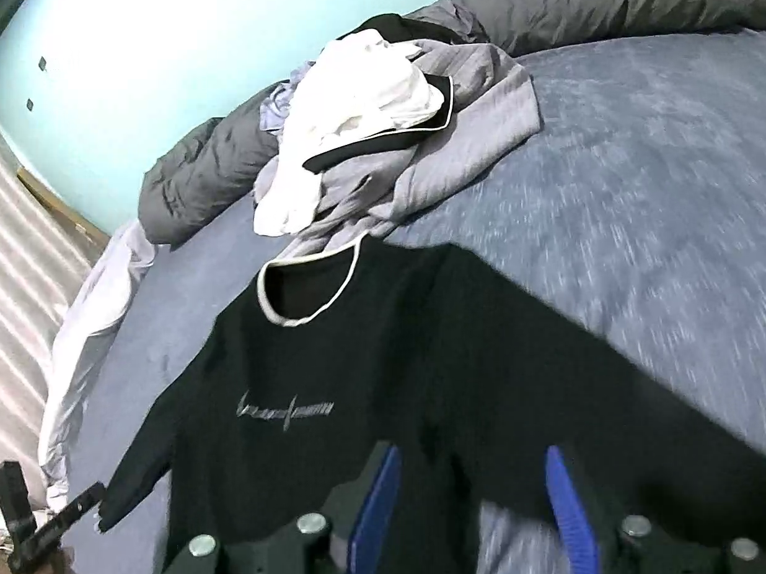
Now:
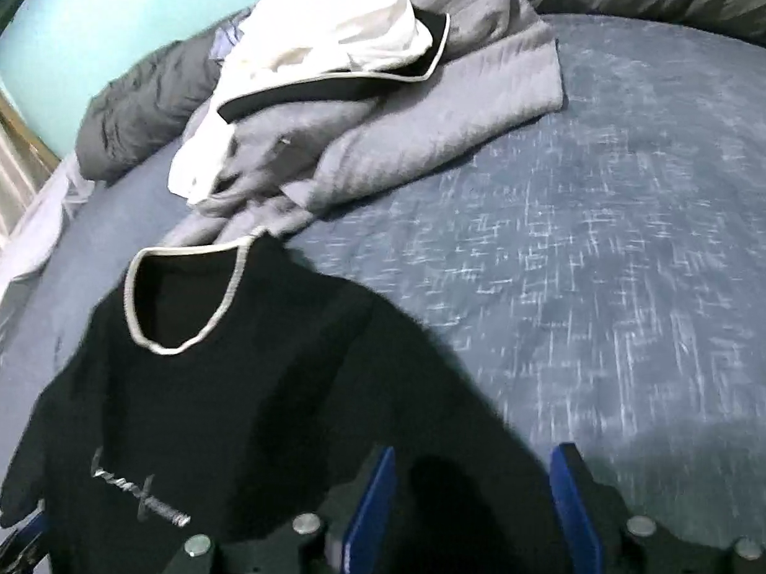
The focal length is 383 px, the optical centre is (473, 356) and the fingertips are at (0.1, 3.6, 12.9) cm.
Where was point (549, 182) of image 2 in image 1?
[536, 176]
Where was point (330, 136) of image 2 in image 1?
[395, 173]
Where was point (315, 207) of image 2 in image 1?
[396, 218]
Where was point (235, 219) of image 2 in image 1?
[335, 237]
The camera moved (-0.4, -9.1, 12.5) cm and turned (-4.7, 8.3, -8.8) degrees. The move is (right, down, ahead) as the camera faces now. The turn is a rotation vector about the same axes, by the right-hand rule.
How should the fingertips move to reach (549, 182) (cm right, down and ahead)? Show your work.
Match in image 1: (536, 176)
Lens distortion: too large to triangulate
Depth by eye ≈ 21.1 cm
Right of the camera ≈ 4.6 cm
Down from the camera ≈ -10.5 cm
Offset = (right, down, depth) − fingertips = (4.6, -10.5, 21.1) − (0.1, 3.6, 12.9) = (4.5, -14.1, 8.2) cm
Is that point where the fingertips would close? no
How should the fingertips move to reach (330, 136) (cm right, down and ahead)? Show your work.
Match in image 1: (395, 173)
Lens distortion: too large to triangulate
Depth by eye ≈ 22.9 cm
Right of the camera ≈ -10.4 cm
Down from the camera ≈ -15.9 cm
Offset = (right, down, depth) − fingertips = (-10.4, -15.9, 22.9) − (0.1, 3.6, 12.9) = (-10.5, -19.5, 10.0) cm
Is that point where the fingertips would close? no
